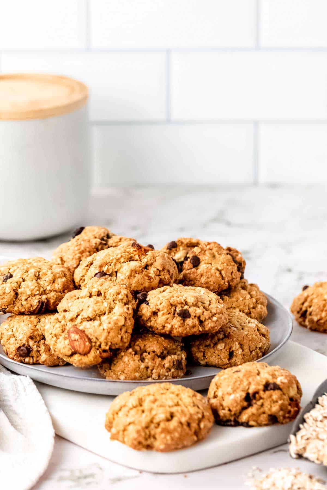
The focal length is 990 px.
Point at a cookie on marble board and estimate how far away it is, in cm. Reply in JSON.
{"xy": [159, 418], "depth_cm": 58.2}
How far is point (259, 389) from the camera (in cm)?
59.9
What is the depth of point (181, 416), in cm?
58.4
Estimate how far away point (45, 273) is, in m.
0.655
